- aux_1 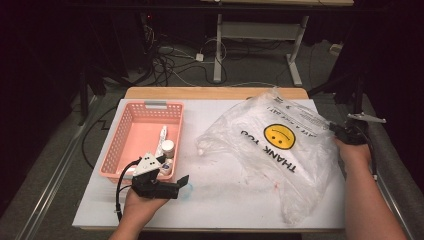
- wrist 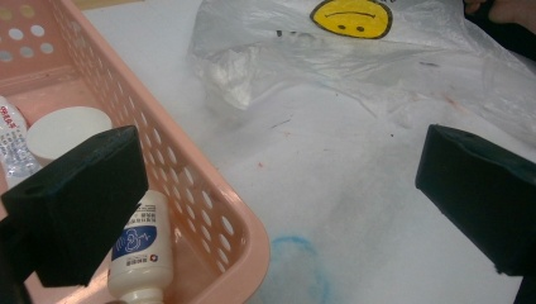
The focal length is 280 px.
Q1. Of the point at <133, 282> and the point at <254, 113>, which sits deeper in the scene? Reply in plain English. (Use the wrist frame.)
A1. The point at <254, 113> is further away.

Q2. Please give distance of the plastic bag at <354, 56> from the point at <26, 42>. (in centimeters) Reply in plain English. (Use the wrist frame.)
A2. Roughly 33.9 cm in a straight line.

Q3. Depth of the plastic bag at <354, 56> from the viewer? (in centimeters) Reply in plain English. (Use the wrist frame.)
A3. Roughly 35.2 cm.

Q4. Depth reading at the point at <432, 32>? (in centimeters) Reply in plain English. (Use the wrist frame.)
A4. About 42.7 cm.

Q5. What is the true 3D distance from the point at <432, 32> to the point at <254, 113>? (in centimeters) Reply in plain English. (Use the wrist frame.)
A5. Roughly 35.3 cm.

